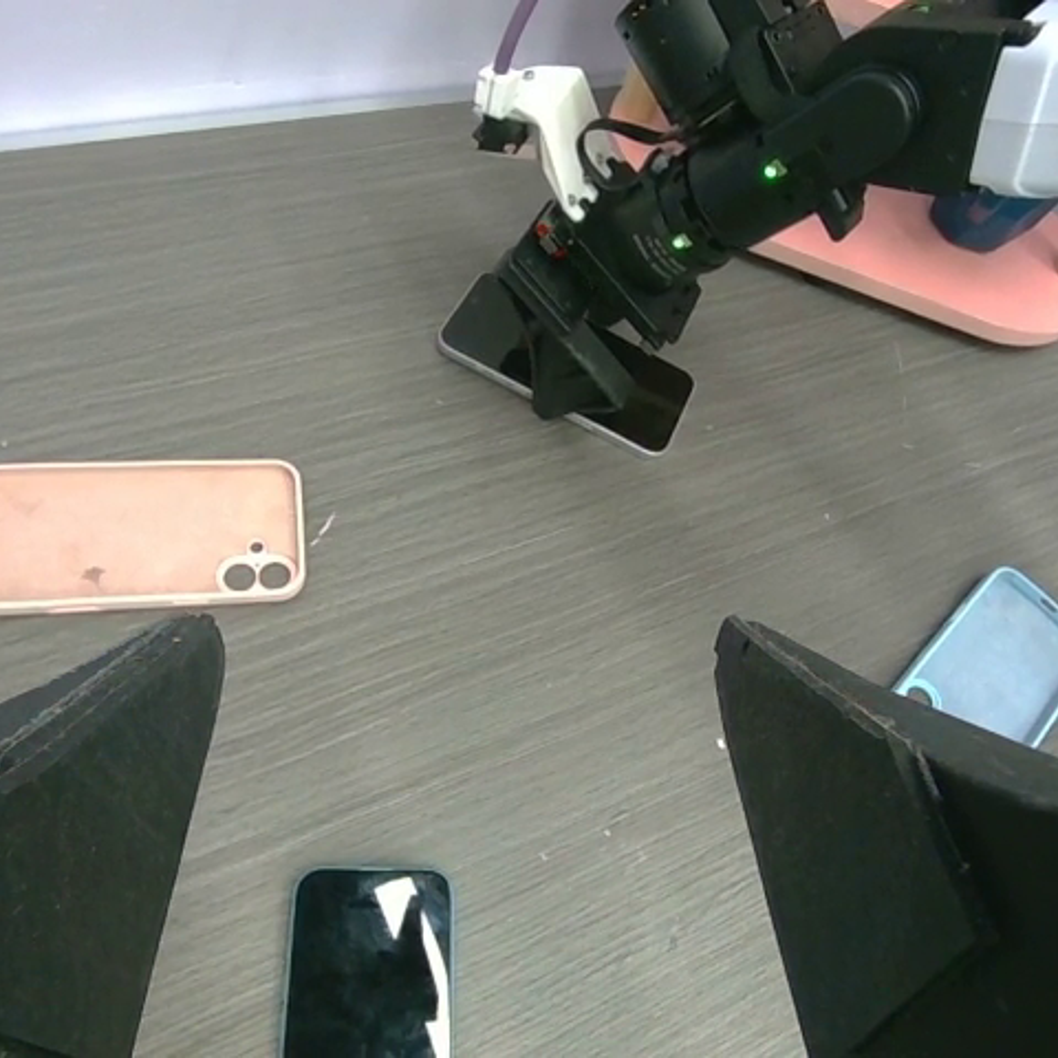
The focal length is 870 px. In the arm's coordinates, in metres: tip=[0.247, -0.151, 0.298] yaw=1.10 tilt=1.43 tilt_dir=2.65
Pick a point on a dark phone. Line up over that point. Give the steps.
Dark phone: pixel (369, 931)
Where the gripper would land: (364, 894)
Offset right in the picture ≈ 0.003 m
Offset up in the picture ≈ -0.014 m
Picture right, in the arm's axes = (cos(yaw), sin(yaw)) = (cos(1.10), sin(1.10)) = (0.454, 0.891)
Picture up, in the arm's axes = (-sin(yaw), cos(yaw)) = (-0.891, 0.454)
Move = offset right × picture right + offset up × picture up = 0.003 × (0.454, 0.891) + (-0.014) × (-0.891, 0.454) = (0.014, -0.004) m
New position = tip + move = (0.247, -0.151) + (0.014, -0.004) = (0.261, -0.155) m
Length of the move = √(0.014² + (-0.004)²) = 0.015 m
Lined up before moving (within 0.02 m)? 0.015 < 0.02, so yes
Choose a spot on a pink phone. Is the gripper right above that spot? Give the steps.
Pink phone: pixel (67, 538)
Where the gripper would land: (364, 894)
Offset right in the picture ≈ -0.161 m
Offset up in the picture ≈ 0.164 m
Picture right, in the arm's axes = (cos(yaw), sin(yaw)) = (cos(1.10), sin(1.10)) = (0.454, 0.891)
Picture up, in the arm's axes = (-sin(yaw), cos(yaw)) = (-0.891, 0.454)
Move = offset right × picture right + offset up × picture up = -0.161 × (0.454, 0.891) + 0.164 × (-0.891, 0.454) = (-0.219, -0.069) m
New position = tip + move = (0.247, -0.151) + (-0.219, -0.069) = (0.028, -0.220) m
Length of the move = √((-0.219)² + (-0.069)²) = 0.230 m
Lined up (within 0.02 m)? 0.230 ≥ 0.02, so no
